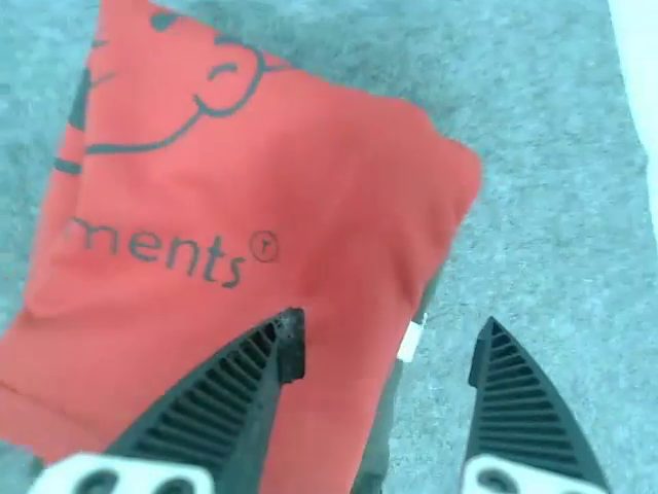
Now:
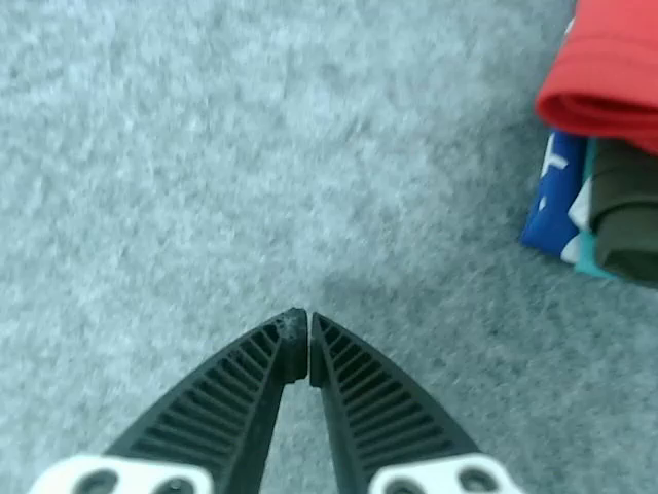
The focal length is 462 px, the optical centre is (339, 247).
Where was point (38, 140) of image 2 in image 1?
out of view
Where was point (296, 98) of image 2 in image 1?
out of view
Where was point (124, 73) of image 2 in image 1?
out of view
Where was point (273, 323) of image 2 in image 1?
on the gripper
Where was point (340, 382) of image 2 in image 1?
on the gripper
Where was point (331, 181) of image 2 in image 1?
out of view
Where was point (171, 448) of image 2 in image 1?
on the gripper
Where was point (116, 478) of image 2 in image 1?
on the gripper
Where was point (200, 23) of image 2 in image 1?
out of view
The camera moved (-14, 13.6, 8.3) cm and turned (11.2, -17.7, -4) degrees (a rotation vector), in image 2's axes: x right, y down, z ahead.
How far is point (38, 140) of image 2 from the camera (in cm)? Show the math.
Match in image 1: out of view, so can't triangulate
Estimated depth: about 16.5 cm
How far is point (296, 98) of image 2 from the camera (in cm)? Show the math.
Match in image 1: out of view, so can't triangulate
Estimated depth: about 16.7 cm
